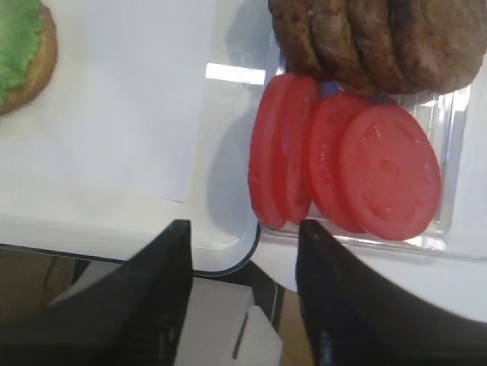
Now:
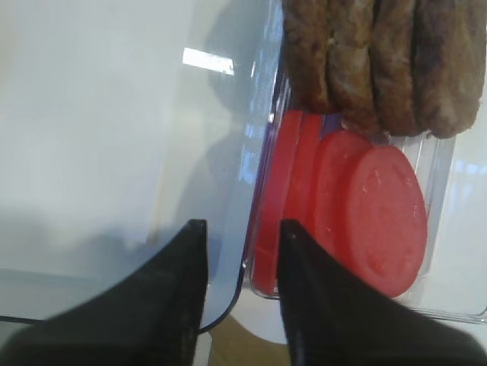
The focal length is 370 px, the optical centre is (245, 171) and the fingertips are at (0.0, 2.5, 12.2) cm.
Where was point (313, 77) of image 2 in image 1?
[298, 44]
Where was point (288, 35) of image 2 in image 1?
[272, 12]
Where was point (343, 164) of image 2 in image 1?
[341, 121]
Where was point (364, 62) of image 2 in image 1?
[340, 26]
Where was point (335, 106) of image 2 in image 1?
[327, 70]
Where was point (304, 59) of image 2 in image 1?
[288, 29]
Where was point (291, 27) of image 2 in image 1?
[273, 5]
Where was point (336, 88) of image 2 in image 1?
[322, 52]
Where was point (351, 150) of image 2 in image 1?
[349, 109]
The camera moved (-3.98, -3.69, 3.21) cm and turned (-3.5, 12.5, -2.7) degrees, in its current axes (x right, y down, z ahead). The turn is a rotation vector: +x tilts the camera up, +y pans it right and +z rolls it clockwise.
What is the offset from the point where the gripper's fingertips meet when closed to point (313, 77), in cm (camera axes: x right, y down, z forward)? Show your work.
Same point in image 1: (298, 44)
Lens distortion: small
Corrected for the turn = (298, 44) rotated by (3.5, -12.5, 2.7) degrees = (224, 20)
Parallax in x = 224 - 313 = -89 px
Pixels from centre = 224 - 245 = -21 px
Depth = (focal length × move right - pixels from centre × move ahead) / parallax = (370 × (-3.98) - (-21) × 3.21) / (-89) = (-1472.6 - (-67.41)) / (-89) = -1405.19 / (-89) = 15.8 cm
Right of the camera = (x - centre x) × depth / focal length = (313 - 245) × 15.8 / 370 = 2.9 cm
Down from the camera = (y - centre y) × depth / focal length = (77 - 171) × 15.8 / 370 = -4.0 cm
From the fingertips = (right, down, depth) - fingertips = (2.9, -4.0, 15.8) - (0.0, 2.5, 12.2) = (2.9, -6.5, 3.6) cm
Between the fingers? no
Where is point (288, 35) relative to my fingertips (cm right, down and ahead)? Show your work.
Same point in image 1: (272, 12)
Lens distortion: small
Corrected for the turn = (272, 12) rotated by (3.5, -12.5, 2.7) degrees = (199, -17)
Parallax in x = 199 - 288 = -89 px
Pixels from centre = 199 - 245 = -46 px
Depth = (focal length × move right - pixels from centre × move ahead) / parallax = (370 × (-3.98) - (-46) × 3.21) / (-89) = (-1472.6 - (-147.66)) / (-89) = -1324.94 / (-89) = 14.9 cm
Right of the camera = (x - centre x) × depth / focal length = (288 - 245) × 14.9 / 370 = 1.7 cm
Down from the camera = (y - centre y) × depth / focal length = (35 - 171) × 14.9 / 370 = -5.5 cm
From the fingertips = (right, down, depth) - fingertips = (1.7, -5.5, 14.9) - (0.0, 2.5, 12.2) = (1.7, -8.0, 2.7) cm
Between the fingers? no
